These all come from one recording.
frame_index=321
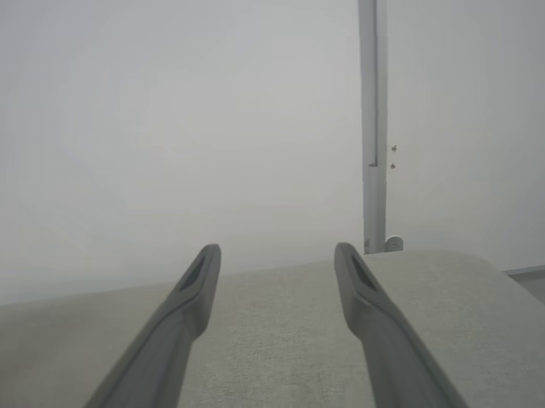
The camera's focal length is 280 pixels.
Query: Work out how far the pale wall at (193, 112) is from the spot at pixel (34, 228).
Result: 43.2 centimetres
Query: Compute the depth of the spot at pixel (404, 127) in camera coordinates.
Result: Somewhere near 60.0 centimetres.
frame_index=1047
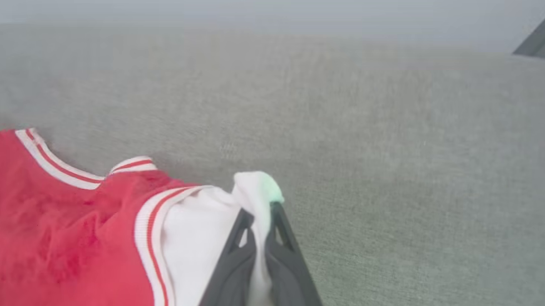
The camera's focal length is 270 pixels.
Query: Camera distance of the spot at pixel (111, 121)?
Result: 26.2 centimetres or so.
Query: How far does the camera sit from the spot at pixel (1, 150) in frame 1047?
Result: Maybe 23.4 centimetres.
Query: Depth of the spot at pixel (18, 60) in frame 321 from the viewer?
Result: The depth is 47.8 centimetres.
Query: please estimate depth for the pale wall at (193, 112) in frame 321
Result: 52.5 centimetres or so.
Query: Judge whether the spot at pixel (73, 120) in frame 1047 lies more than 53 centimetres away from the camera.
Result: no
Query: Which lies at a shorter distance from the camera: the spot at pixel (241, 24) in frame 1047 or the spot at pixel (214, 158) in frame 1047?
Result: The closer one is the spot at pixel (214, 158) in frame 1047.
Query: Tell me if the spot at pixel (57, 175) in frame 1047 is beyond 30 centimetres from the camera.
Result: no
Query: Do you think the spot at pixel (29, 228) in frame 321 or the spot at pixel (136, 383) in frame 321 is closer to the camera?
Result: It looks like the spot at pixel (136, 383) in frame 321 is nearer.
